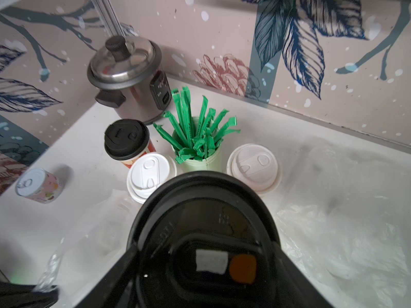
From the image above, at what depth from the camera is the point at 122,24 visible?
2.183 ft

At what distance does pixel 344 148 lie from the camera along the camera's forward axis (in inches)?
18.87

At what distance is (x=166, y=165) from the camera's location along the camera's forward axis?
295 mm

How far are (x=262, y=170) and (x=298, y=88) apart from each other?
1.229ft

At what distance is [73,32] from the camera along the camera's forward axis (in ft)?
1.90

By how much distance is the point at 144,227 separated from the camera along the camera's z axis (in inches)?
3.37

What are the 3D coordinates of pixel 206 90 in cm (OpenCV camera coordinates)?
(0.1, -21.9, 63.7)

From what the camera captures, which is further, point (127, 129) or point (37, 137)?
point (37, 137)

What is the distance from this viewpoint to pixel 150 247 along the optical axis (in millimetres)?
83

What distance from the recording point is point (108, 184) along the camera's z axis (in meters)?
0.49

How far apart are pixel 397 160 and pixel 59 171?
0.95 meters

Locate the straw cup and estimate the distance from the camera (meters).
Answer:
(199,163), 0.332 meters

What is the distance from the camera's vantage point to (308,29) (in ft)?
1.34

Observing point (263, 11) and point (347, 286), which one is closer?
point (347, 286)

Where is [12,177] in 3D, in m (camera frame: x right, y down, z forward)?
(-0.644, 0.072, 0.572)

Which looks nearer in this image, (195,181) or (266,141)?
(195,181)

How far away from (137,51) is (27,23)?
340 millimetres

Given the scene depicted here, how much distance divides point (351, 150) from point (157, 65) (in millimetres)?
568
